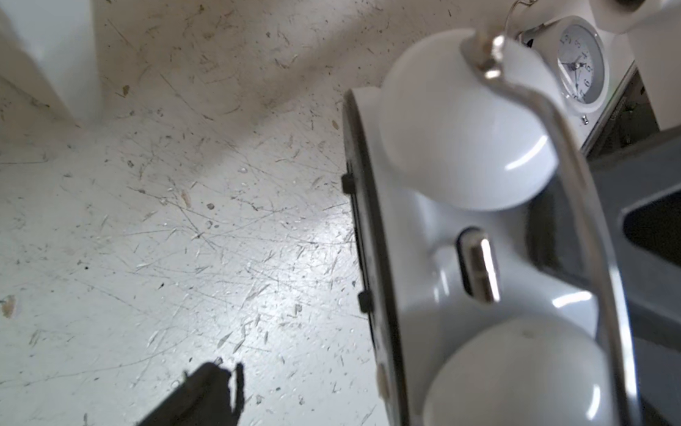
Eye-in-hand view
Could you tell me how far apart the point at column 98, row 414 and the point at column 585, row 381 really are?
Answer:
22.1 cm
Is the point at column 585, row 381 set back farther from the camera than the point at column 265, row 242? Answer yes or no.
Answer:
no
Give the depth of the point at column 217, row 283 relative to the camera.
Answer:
23.7 cm
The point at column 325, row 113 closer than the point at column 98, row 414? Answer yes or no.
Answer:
no
